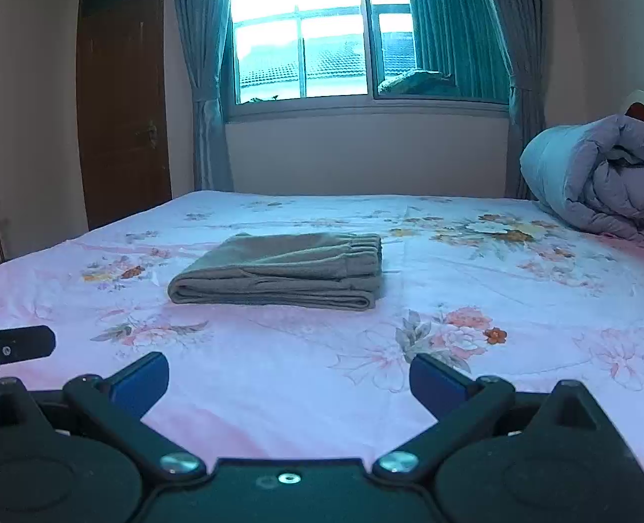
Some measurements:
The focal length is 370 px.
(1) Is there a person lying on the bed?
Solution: No, nobody is lying on the bed.
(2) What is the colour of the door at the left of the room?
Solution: The door is dark brown.
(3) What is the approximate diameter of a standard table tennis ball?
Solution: A standard table tennis ball is approximately 40 millimetres in diameter.
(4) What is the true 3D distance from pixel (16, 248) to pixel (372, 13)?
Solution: approximately 107.7 inches
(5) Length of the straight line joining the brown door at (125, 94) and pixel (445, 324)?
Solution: approximately 100.1 inches
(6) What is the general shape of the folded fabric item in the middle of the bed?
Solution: The folded fabric item is roughly rectangular.
